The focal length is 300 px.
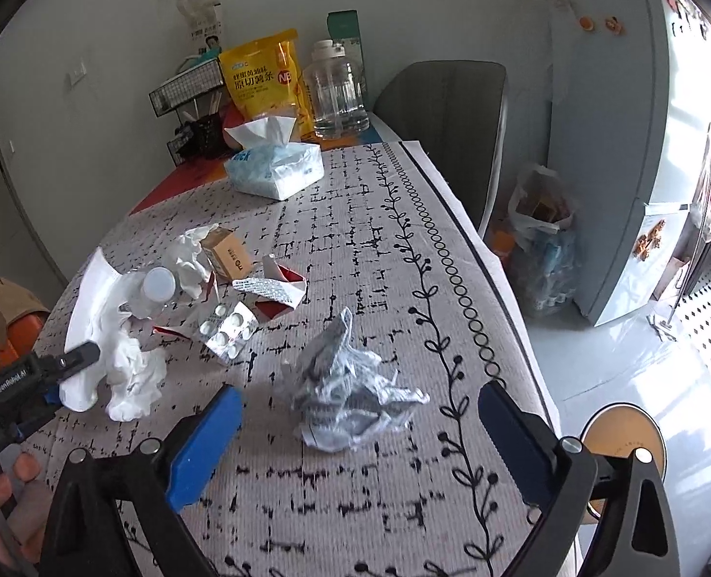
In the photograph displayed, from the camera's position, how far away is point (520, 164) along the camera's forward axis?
101.4 cm

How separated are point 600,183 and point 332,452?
112.4cm

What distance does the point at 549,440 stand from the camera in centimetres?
6.4

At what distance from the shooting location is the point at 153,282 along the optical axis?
223 millimetres

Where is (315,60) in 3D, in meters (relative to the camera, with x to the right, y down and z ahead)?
(-0.085, -0.478, 0.484)

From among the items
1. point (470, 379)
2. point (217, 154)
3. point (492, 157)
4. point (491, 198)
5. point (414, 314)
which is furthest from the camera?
point (217, 154)

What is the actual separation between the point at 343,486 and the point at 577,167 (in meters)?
1.209

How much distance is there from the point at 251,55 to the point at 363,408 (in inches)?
30.15

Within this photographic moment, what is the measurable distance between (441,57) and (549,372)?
1.150 m

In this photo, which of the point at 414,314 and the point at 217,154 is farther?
the point at 217,154

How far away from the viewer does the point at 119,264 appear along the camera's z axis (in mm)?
367

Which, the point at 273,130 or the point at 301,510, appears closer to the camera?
the point at 301,510

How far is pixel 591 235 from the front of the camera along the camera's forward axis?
84.0 cm

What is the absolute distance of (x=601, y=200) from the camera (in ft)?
2.424

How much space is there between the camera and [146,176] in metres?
0.904

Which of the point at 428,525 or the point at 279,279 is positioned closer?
the point at 428,525

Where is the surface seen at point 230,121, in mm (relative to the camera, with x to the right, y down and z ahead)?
(-324, -434, 636)

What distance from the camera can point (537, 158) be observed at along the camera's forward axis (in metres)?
0.986

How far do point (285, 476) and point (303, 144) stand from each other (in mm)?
392

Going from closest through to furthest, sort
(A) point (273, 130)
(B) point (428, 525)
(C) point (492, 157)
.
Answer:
(B) point (428, 525) → (A) point (273, 130) → (C) point (492, 157)

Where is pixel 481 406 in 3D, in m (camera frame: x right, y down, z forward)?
(0.049, 0.045, 0.102)

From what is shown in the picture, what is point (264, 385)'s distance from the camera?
0.605 feet

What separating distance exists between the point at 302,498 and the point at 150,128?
120.7 centimetres
